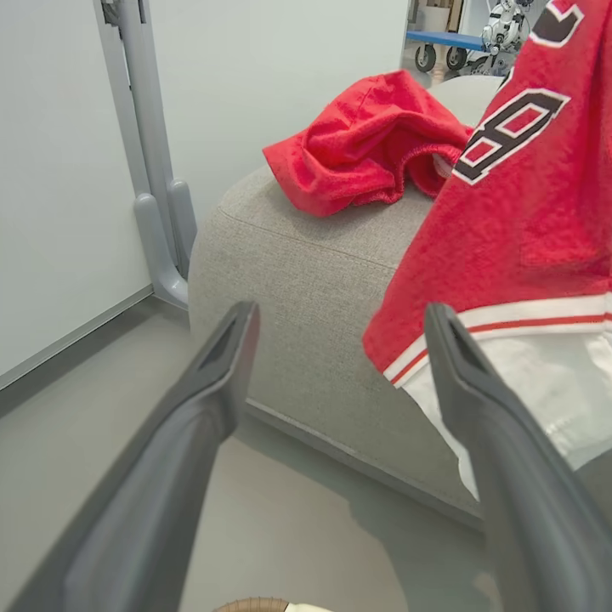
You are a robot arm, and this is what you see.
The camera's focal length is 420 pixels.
(1) What's your best estimate of how long the plain red garment seen at (383, 128) is?
Solution: My estimate is 15.5 cm.
(2) gripper aperture needed for the plain red garment seen at (383, 128)?
Solution: About 10.1 cm across.
(3) What is the depth value of the plain red garment seen at (383, 128)?
Solution: Roughly 34.4 cm from the viewpoint.
